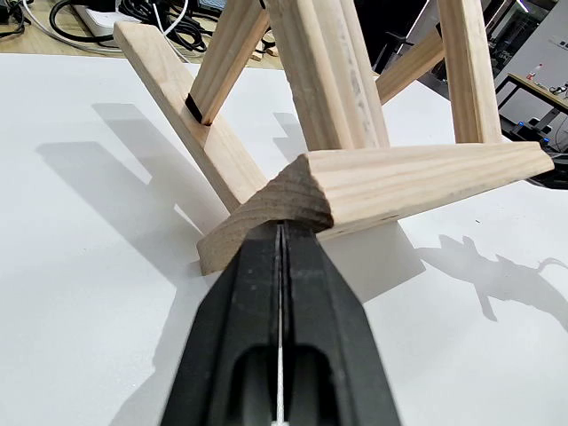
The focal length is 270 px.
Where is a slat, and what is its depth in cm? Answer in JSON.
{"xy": [338, 191], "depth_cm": 8.6}
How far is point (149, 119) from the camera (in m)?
0.286
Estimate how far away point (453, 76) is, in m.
0.195
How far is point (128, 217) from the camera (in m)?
0.199
